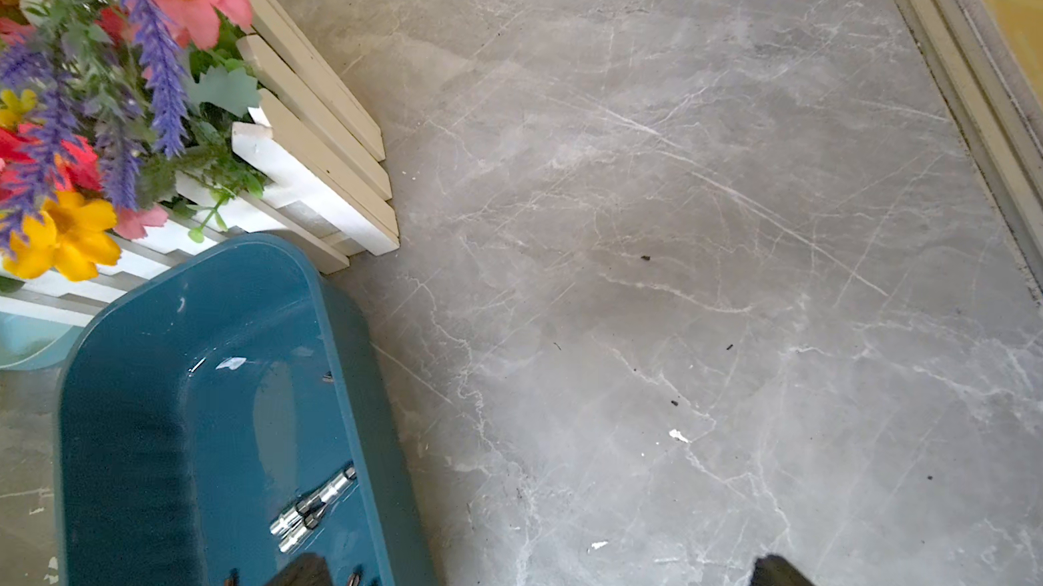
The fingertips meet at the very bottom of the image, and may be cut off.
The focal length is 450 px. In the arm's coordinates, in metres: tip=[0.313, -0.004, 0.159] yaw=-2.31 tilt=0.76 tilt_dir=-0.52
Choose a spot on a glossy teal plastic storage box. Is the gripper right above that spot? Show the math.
Glossy teal plastic storage box: at (221, 391)
Where the gripper would land: (592, 505)
Gap right in the picture ≈ -0.244 m
Gap up in the picture ≈ 0.059 m
Picture right, in the arm's axes = (cos(yaw), sin(yaw)) = (cos(-2.31), sin(-2.31)) = (-0.674, -0.739)
Picture up, in the arm's axes = (-sin(yaw), cos(yaw)) = (0.739, -0.674)
Move = gap right × picture right + gap up × picture up = -0.244 × (-0.674, -0.739) + 0.059 × (0.739, -0.674) = (0.208, 0.141) m
New position = tip + move = (0.313, -0.004) + (0.208, 0.141) = (0.521, 0.137) m
Distance to move = √(0.208² + 0.141²) = 0.251 m
Lined up (within 0.02 m)? 0.251 ≥ 0.02, so no
